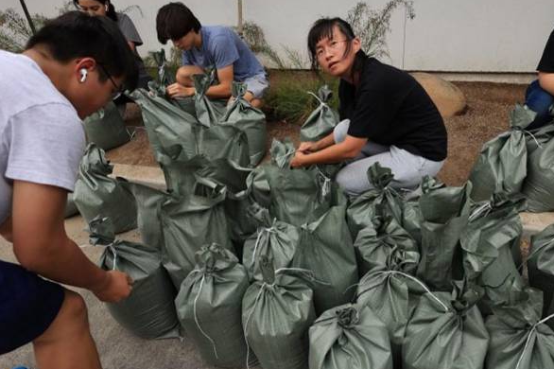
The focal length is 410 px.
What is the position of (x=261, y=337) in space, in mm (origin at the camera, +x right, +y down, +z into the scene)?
(-50, 538, 1484)

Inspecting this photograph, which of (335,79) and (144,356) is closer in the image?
(144,356)

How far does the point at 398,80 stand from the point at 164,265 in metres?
1.42

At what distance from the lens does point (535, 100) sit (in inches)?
92.6

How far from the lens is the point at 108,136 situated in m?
3.70

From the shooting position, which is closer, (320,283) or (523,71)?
(320,283)

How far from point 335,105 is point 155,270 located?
206 cm

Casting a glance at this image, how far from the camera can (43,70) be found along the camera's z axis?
1.15 meters

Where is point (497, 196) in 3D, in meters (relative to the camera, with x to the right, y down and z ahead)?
(0.86, 0.05, 1.52)

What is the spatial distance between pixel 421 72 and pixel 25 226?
4.19 meters

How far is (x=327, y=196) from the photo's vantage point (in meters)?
2.02

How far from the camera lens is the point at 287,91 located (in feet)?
12.0

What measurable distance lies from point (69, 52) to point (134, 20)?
504 centimetres

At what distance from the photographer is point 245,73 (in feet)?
11.4

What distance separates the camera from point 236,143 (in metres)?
2.50

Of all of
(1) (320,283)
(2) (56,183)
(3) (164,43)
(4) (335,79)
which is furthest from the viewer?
(4) (335,79)

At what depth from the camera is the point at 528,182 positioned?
7.25 ft

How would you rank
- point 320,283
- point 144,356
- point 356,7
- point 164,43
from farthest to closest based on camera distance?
point 356,7
point 164,43
point 144,356
point 320,283

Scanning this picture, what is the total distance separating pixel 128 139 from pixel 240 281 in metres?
2.65

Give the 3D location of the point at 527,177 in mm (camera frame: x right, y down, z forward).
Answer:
(1419, -40, 2202)

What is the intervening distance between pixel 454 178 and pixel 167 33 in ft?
7.24

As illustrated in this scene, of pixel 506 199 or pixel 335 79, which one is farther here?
pixel 335 79

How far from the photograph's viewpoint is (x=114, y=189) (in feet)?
8.29
